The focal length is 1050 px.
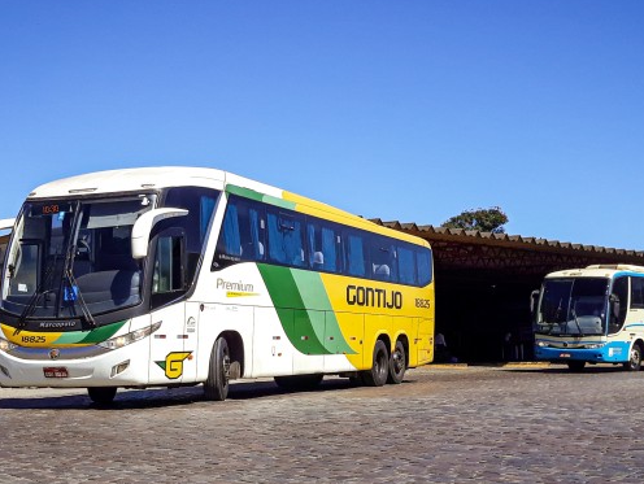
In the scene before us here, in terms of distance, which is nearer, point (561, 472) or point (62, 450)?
point (561, 472)

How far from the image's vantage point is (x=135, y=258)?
1443 centimetres

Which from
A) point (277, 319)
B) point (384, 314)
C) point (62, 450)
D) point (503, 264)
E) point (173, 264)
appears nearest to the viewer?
point (62, 450)

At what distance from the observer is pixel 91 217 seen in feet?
49.3

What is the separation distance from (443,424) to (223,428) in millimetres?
2550

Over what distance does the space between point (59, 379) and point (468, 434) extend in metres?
6.15

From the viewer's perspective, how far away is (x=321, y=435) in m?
11.2

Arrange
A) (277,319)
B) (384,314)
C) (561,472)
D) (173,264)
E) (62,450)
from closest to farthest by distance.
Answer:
1. (561,472)
2. (62,450)
3. (173,264)
4. (277,319)
5. (384,314)

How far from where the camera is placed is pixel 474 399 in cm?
1682

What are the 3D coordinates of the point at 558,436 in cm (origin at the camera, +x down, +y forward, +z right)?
(203, 1086, 247)

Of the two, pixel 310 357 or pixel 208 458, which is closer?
pixel 208 458

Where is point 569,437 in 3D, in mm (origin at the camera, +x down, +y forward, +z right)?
(2020, 10723, 2548)

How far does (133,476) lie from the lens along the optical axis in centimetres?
818

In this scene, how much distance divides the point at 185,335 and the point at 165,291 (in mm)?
730

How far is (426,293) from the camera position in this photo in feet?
82.3

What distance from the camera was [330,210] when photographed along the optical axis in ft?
66.9

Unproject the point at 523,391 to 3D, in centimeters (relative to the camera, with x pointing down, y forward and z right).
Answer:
(276, 1927, 373)

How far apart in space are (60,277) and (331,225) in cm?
669

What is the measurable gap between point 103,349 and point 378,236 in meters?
9.20

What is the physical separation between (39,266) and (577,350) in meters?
19.9

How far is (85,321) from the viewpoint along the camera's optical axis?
14460 millimetres

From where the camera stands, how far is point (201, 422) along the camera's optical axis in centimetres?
1281

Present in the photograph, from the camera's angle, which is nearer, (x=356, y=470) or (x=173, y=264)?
(x=356, y=470)
